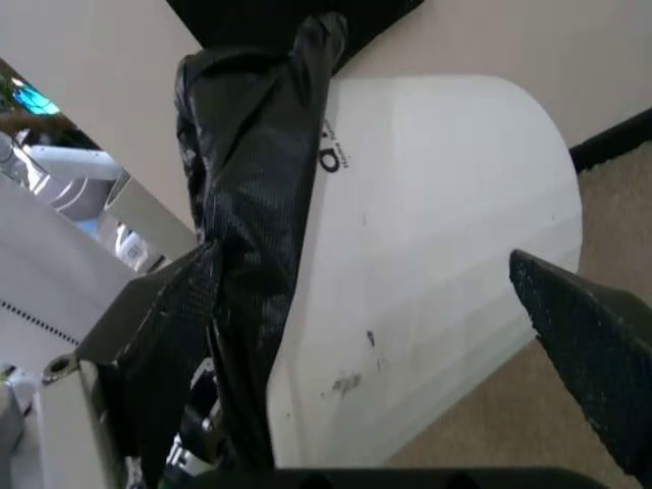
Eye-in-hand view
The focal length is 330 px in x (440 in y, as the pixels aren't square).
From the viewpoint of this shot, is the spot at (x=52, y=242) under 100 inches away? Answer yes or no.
yes
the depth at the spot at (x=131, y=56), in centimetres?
61.7
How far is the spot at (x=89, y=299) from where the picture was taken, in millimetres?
1224
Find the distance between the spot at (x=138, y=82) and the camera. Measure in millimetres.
651
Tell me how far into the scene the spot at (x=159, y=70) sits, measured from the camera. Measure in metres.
0.631
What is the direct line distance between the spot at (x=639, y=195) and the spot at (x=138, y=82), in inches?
36.9
